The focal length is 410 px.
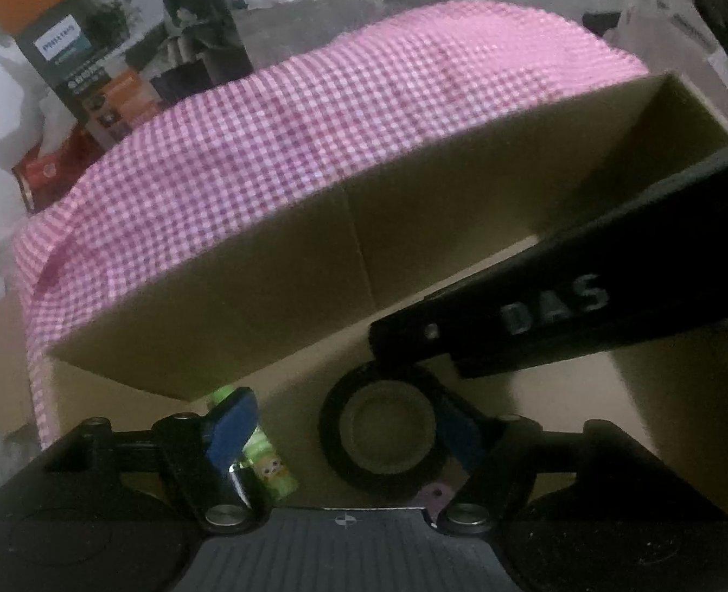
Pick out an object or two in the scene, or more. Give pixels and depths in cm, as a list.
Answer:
- small green bottle (270,465): 18.7 cm
- red packet (48,166): 81.1 cm
- pink gingham cloth (292,151): 26.9 cm
- open cardboard box (259,280): 14.6 cm
- printed appliance carton (129,46): 65.2 cm
- black tape roll (382,432): 19.1 cm

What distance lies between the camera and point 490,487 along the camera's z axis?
0.234ft

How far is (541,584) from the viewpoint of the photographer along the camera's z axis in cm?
4.3

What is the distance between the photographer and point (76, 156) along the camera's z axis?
0.837 m

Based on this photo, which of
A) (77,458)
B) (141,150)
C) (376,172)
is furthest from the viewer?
(141,150)

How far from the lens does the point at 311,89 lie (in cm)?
26.6

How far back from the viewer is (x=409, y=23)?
12.74 inches

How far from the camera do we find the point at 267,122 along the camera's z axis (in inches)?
10.36

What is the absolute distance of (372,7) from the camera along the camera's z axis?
1077 millimetres

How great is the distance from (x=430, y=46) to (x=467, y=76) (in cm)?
4.3

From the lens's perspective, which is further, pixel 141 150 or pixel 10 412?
pixel 10 412

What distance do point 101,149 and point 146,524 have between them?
3.607 ft

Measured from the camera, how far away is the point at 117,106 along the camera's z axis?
746mm

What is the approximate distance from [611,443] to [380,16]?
1.328 metres

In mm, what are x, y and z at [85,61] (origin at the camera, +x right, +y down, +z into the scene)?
(-584, -505, 606)

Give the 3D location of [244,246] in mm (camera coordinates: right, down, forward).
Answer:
(-38, -16, 127)

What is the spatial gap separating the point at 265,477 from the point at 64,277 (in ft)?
0.722

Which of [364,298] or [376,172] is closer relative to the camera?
[376,172]
